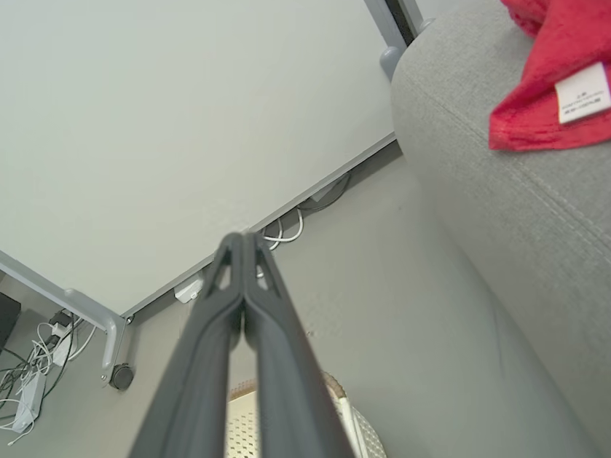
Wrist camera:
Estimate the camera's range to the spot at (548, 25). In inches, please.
about 9.2 inches
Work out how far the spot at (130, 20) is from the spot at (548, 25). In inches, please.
about 23.1 inches
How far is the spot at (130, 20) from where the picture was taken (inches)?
about 21.7 inches
